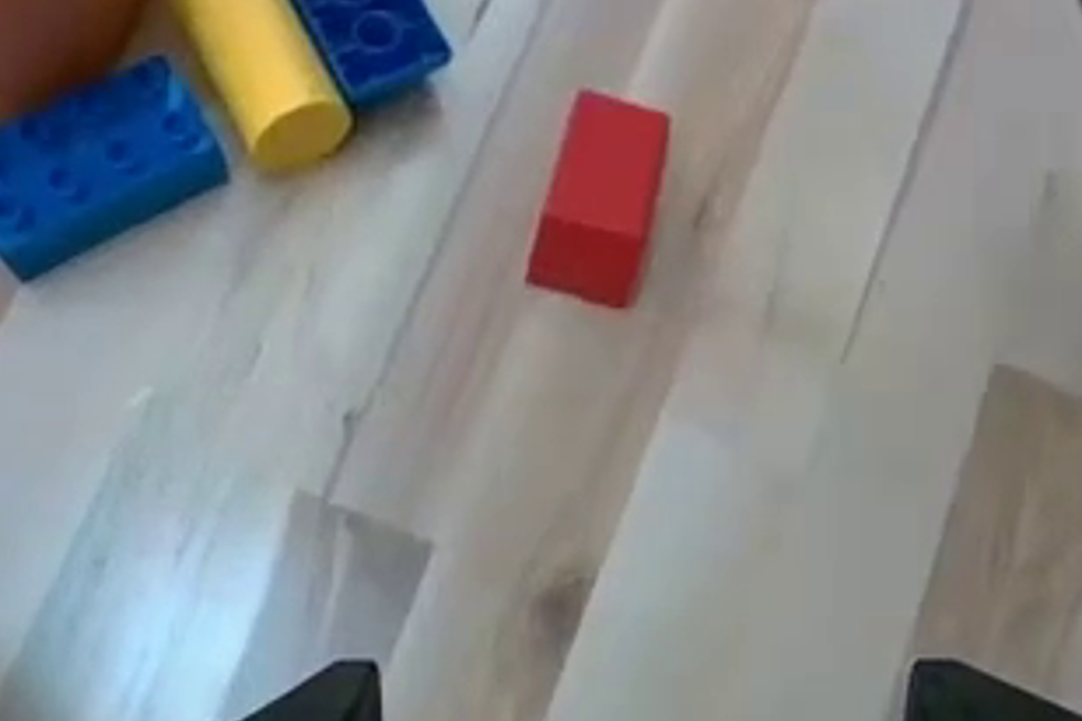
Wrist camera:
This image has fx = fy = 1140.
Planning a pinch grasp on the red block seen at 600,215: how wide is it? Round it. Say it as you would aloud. three centimetres
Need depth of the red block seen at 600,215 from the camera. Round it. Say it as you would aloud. thirty-one centimetres
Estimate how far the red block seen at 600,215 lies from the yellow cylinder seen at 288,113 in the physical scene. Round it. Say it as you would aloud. nine centimetres
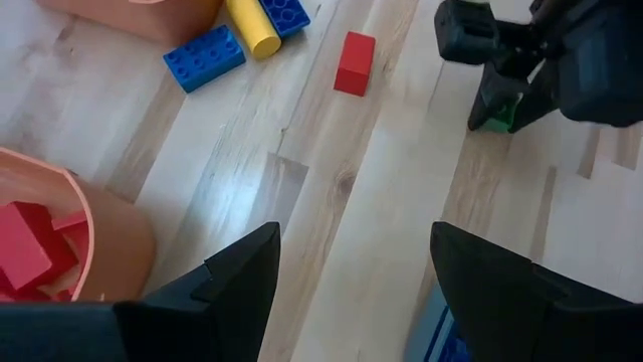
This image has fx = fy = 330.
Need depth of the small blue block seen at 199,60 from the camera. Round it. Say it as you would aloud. twenty-nine centimetres
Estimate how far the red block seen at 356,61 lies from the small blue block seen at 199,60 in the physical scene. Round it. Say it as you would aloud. fourteen centimetres
